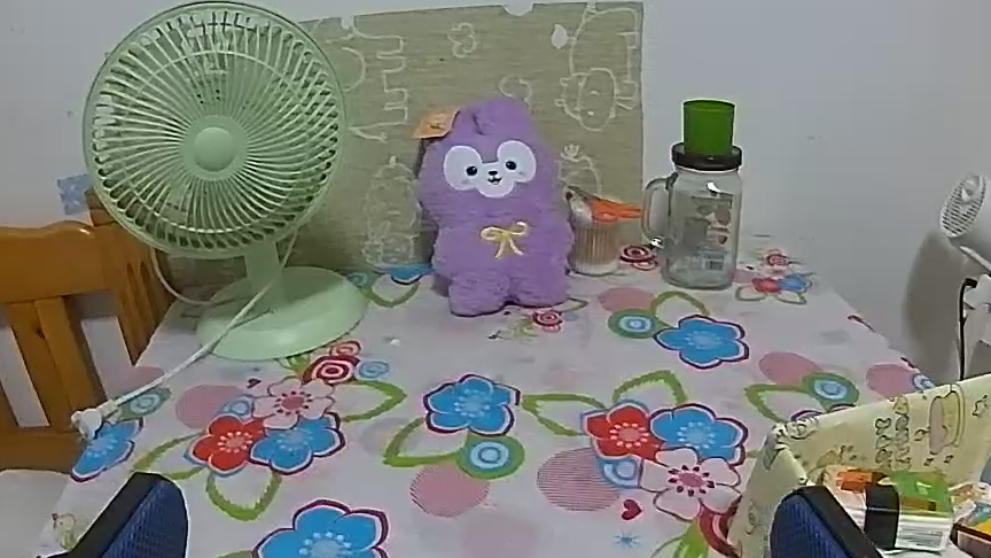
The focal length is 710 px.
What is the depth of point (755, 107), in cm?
78.2
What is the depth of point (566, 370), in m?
0.584
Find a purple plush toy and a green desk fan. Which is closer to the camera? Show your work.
Purple plush toy: pixel (497, 208), depth ≈ 67.5 cm
Green desk fan: pixel (227, 177), depth ≈ 52.0 cm
Depths: 52.0 < 67.5
Closer to the camera: green desk fan
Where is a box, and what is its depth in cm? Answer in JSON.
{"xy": [927, 510], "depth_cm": 27.5}
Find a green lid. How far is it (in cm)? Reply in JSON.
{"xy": [708, 129], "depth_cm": 64.7}
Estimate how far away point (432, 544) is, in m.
0.412
